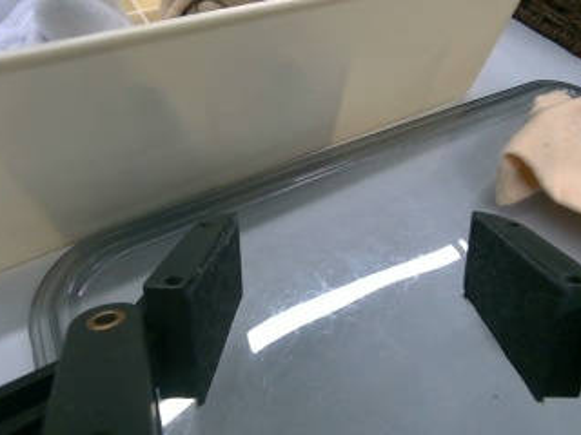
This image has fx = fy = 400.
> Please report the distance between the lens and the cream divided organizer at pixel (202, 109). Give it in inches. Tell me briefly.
Its depth is about 5.1 inches.
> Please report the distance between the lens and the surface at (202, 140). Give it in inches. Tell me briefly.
Its depth is about 5.5 inches.
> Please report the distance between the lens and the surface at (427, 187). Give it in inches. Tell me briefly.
Its depth is about 7.0 inches.
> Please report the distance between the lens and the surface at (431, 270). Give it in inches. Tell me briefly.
Its depth is about 6.0 inches.
